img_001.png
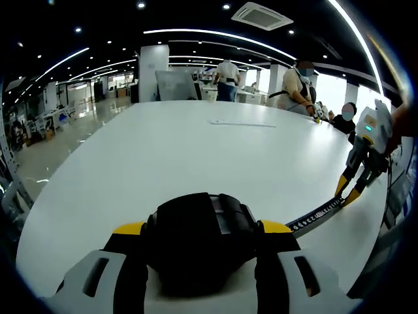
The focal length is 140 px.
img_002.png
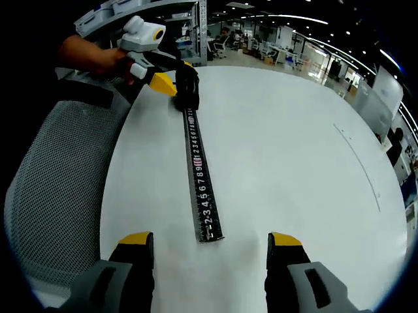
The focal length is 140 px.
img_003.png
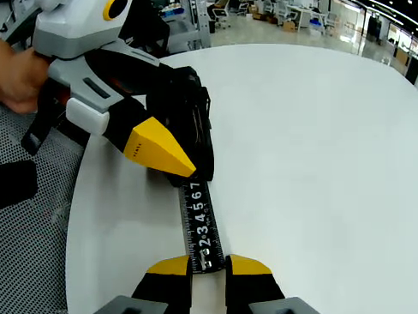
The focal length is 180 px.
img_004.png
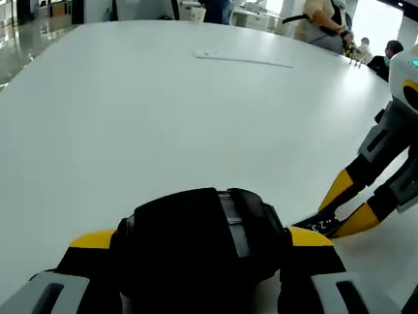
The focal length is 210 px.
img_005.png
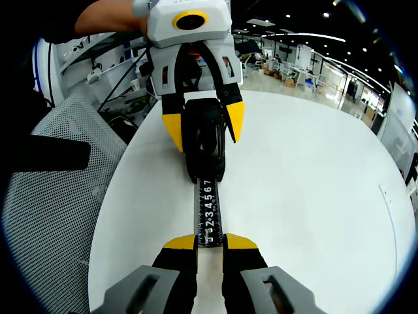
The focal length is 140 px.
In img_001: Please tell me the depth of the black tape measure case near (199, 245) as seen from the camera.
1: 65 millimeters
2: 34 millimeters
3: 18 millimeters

1

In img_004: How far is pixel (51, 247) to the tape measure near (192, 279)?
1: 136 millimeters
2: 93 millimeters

1

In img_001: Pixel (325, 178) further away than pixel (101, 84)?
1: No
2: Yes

1

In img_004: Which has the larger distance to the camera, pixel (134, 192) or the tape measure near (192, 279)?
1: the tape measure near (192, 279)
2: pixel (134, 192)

2

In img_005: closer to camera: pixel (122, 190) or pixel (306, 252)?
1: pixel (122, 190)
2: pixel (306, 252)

2

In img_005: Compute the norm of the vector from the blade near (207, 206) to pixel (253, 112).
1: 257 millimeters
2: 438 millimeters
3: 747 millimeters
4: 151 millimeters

1

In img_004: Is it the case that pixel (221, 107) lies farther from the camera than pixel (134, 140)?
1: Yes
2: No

1

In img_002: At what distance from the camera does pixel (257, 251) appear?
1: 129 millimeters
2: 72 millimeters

1

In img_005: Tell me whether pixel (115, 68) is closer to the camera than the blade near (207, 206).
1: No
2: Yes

1

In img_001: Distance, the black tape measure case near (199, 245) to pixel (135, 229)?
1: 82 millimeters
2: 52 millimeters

2

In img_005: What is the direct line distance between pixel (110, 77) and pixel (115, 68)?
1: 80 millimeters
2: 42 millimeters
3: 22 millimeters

1

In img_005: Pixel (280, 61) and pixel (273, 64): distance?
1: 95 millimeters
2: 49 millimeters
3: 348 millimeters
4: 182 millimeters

3

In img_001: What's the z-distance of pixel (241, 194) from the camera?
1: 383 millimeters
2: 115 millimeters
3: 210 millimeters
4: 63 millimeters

3

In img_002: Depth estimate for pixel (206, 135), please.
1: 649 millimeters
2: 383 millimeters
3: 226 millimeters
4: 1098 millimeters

3

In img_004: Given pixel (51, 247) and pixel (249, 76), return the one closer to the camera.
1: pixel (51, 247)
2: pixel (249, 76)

1

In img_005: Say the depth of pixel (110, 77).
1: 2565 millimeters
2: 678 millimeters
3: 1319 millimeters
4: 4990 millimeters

2

